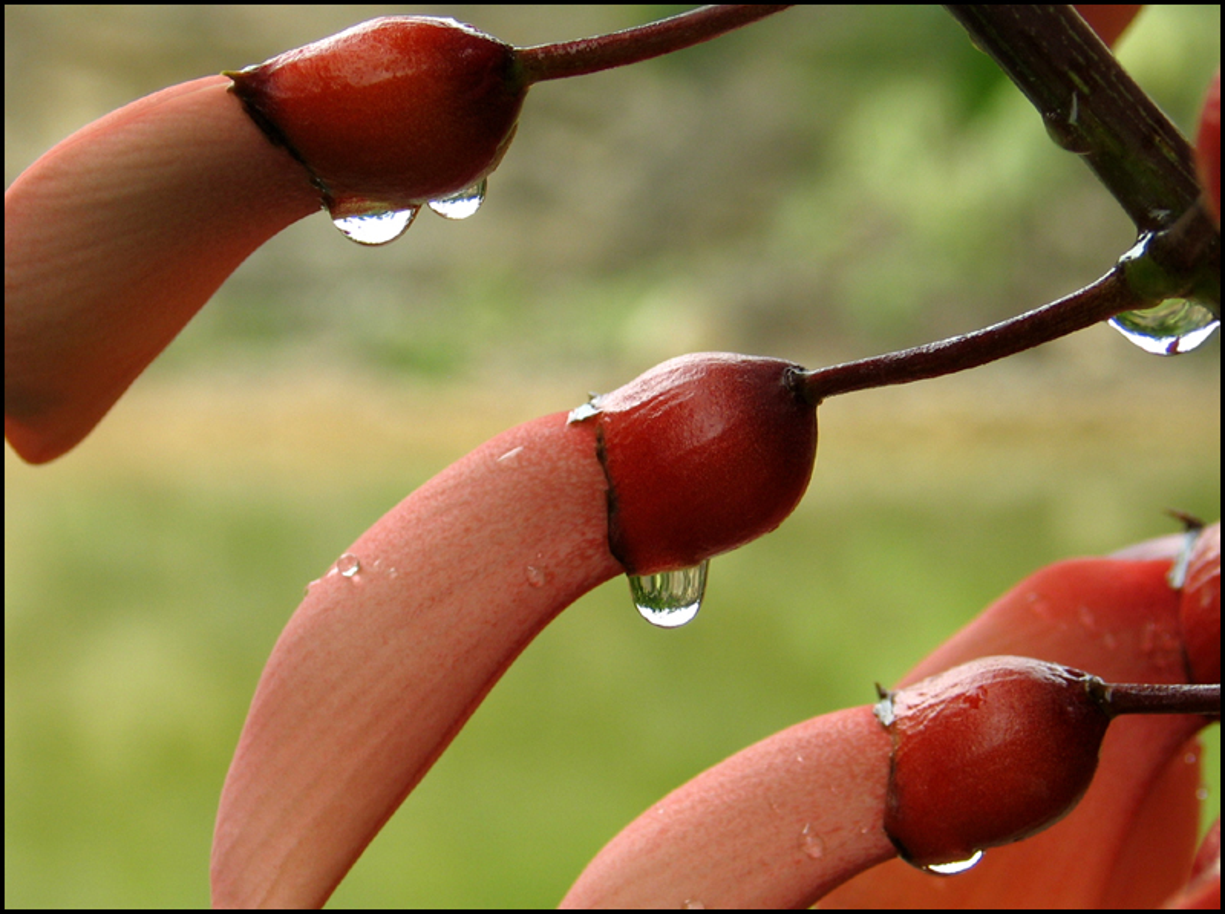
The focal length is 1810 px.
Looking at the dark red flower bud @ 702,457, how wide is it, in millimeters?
About 10 millimeters across.

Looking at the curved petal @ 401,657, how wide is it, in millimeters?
About 10 millimeters across.

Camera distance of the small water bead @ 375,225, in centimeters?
Its depth is about 9.6 centimeters.

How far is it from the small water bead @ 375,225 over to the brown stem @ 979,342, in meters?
Somewhere around 0.032 meters.

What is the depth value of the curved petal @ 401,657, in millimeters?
Approximately 90 millimeters.

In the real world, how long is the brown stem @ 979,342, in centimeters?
1.7 centimeters, roughly.

